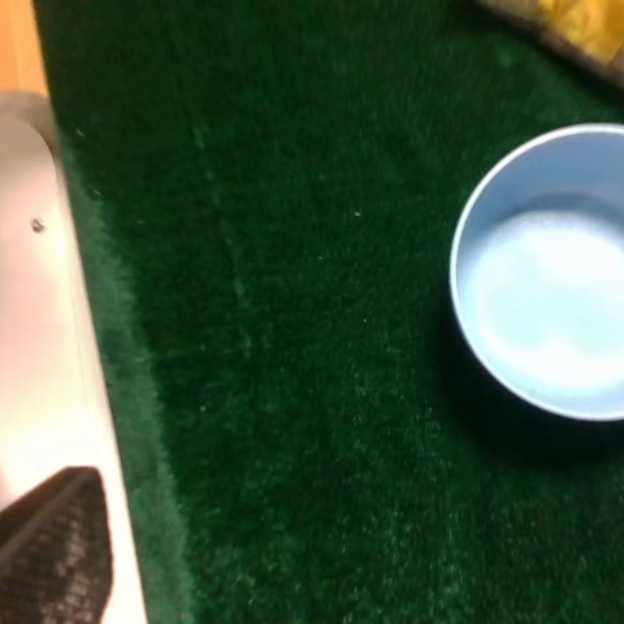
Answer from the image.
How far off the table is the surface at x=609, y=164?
3.4 cm
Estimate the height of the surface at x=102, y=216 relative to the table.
0.0 cm
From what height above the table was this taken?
35.9 cm
